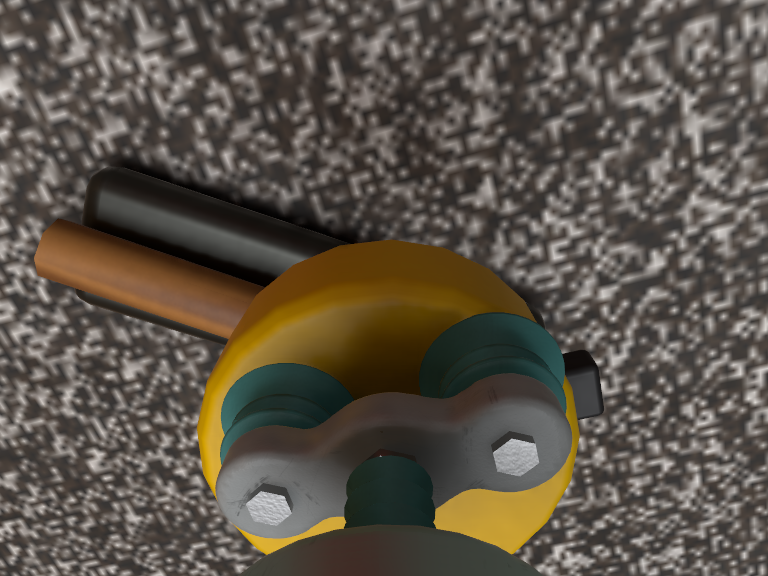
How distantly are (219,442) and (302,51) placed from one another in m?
0.217

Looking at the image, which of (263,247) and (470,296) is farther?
(263,247)

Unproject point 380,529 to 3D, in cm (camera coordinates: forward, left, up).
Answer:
(6.4, 0.0, -2.7)

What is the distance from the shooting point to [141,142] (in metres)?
0.305

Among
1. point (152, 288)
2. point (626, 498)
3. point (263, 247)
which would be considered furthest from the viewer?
point (626, 498)

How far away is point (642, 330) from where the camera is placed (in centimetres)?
34.1

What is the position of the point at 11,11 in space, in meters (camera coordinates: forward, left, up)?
(0.281, 0.186, 0.138)

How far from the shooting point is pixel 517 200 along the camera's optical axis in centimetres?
31.2

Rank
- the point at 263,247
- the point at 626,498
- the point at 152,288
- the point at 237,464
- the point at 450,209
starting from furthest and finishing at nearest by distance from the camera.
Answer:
the point at 626,498, the point at 450,209, the point at 263,247, the point at 152,288, the point at 237,464

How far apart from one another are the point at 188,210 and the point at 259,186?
0.138 ft

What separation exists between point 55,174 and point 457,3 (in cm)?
23.4

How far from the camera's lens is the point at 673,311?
0.336 m

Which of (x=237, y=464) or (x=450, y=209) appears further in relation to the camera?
(x=450, y=209)

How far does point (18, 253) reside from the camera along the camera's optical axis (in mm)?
331

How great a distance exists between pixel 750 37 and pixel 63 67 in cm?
34.7

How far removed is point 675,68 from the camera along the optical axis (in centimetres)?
28.5

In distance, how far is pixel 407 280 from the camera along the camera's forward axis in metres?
0.123

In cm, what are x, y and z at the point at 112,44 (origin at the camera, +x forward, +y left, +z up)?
(28.6, 13.8, 12.4)

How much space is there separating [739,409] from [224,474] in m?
0.363

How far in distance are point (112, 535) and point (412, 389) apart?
38.5 centimetres

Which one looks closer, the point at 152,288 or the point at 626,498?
the point at 152,288

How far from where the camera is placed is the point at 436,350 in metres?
0.124

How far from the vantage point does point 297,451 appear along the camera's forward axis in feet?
0.354
